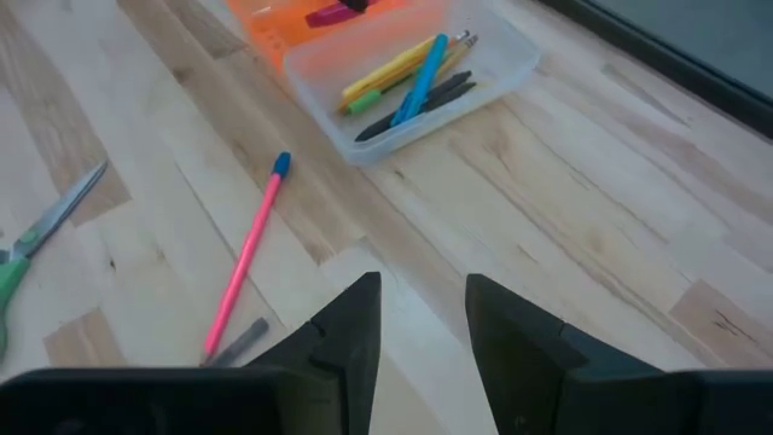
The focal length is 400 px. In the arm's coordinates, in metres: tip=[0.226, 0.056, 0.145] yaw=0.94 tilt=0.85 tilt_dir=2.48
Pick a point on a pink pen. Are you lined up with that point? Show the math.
Pink pen: at (283, 161)
Where the gripper would land if lowered straight down: (397, 372)
Gap right in the picture ≈ -0.095 m
Gap up in the picture ≈ 0.169 m
Picture right, in the arm's axes = (cos(yaw), sin(yaw)) = (cos(0.94), sin(0.94)) = (0.590, 0.808)
Picture up, in the arm's axes = (-sin(yaw), cos(yaw)) = (-0.808, 0.590)
Move = gap right · picture right + gap up · picture up = -0.095 · (0.590, 0.808) + 0.169 · (-0.808, 0.590) = (-0.193, 0.023) m
Target = tip + move = (0.226, 0.056) + (-0.193, 0.023) = (0.033, 0.079) m
Distance to move = √((-0.193)² + 0.023²) = 0.194 m
Lined up (within 0.02 m)? 0.194 ≥ 0.02, so no
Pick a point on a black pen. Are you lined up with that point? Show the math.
Black pen: at (454, 83)
Where the gripper would land if lowered straight down: (397, 372)
Gap right in the picture ≈ 0.058 m
Gap up in the picture ≈ 0.263 m
Picture right, in the arm's axes = (cos(yaw), sin(yaw)) = (cos(0.94), sin(0.94)) = (0.590, 0.808)
Picture up, in the arm's axes = (-sin(yaw), cos(yaw)) = (-0.808, 0.590)
Move = gap right · picture right + gap up · picture up = 0.058 · (0.590, 0.808) + 0.263 · (-0.808, 0.590) = (-0.178, 0.202) m
Target = tip + move = (0.226, 0.056) + (-0.178, 0.202) = (0.048, 0.258) m
Distance to move = √((-0.178)² + 0.202²) = 0.269 m
Lined up (within 0.02 m)? 0.269 ≥ 0.02, so no
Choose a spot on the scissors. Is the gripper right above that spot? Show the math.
Scissors: at (50, 222)
Where the gripper would land if lowered straight down: (397, 372)
Gap right in the picture ≈ -0.272 m
Gap up in the picture ≈ 0.110 m
Picture right, in the arm's axes = (cos(yaw), sin(yaw)) = (cos(0.94), sin(0.94)) = (0.590, 0.808)
Picture up, in the arm's axes = (-sin(yaw), cos(yaw)) = (-0.808, 0.590)
Move = gap right · picture right + gap up · picture up = -0.272 · (0.590, 0.808) + 0.110 · (-0.808, 0.590) = (-0.249, -0.155) m
Target = tip + move = (0.226, 0.056) + (-0.249, -0.155) = (-0.023, -0.099) m
Distance to move = √((-0.249)² + (-0.155)²) = 0.293 m
Lined up (within 0.02 m)? 0.293 ≥ 0.02, so no
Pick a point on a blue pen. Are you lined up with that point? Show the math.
Blue pen: at (408, 109)
Where the gripper would land if lowered straight down: (397, 372)
Gap right in the picture ≈ 0.011 m
Gap up in the picture ≈ 0.212 m
Picture right, in the arm's axes = (cos(yaw), sin(yaw)) = (cos(0.94), sin(0.94)) = (0.590, 0.808)
Picture up, in the arm's axes = (-sin(yaw), cos(yaw)) = (-0.808, 0.590)
Move = gap right · picture right + gap up · picture up = 0.011 · (0.590, 0.808) + 0.212 · (-0.808, 0.590) = (-0.165, 0.134) m
Target = tip + move = (0.226, 0.056) + (-0.165, 0.134) = (0.061, 0.190) m
Distance to move = √((-0.165)² + 0.134²) = 0.213 m
Lined up (within 0.02 m)? 0.213 ≥ 0.02, so no
